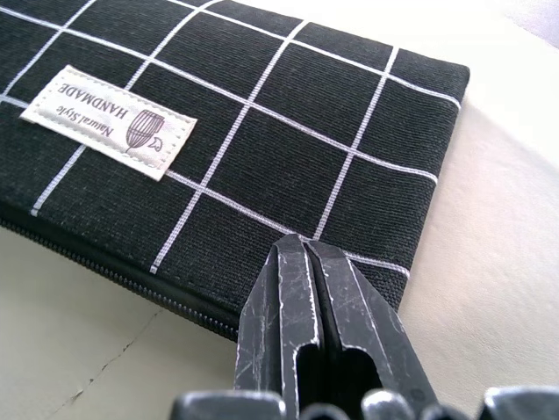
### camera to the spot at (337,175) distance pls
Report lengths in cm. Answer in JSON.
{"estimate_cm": 11.4}

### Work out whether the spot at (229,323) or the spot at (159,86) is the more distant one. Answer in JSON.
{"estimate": "spot at (159,86)"}

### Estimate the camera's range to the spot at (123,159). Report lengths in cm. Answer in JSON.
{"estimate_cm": 11.1}

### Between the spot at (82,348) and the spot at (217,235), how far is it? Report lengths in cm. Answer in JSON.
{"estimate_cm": 5.5}

